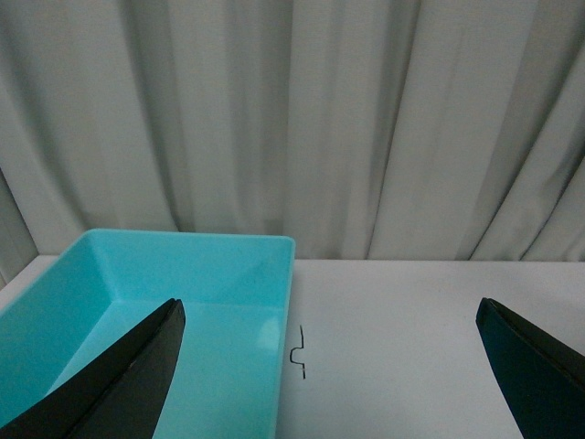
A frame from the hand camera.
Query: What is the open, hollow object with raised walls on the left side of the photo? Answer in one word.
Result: Bin
Query: please estimate depth for the turquoise bin at [120, 312]
In cm, please.
Result: 45 cm.
Query: From the camera, how far is the surface at [584, 245] (cm)?
Result: 54 cm.
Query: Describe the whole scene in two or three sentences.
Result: An empty turquoise bin sits on the left side of a pale, flat surface, with a small dark squiggly mark just to its right. Light grey curtains hang across the background. Two dark gripper fingers reach in from the lower left and lower right.
Query: Where along the depth axis is the surface at [356, 416], counting from the camera (cm)?
Result: 34 cm.
Query: Does the surface at [201, 28] lie beyond 50 cm of the camera? Reply YES or NO.
Result: NO.
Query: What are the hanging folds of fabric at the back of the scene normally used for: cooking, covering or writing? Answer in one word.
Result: Covering
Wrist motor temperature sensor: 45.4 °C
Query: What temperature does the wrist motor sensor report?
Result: 45.4 °C
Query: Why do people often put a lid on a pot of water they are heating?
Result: A lid keeps the heat in, so the water boils faster.
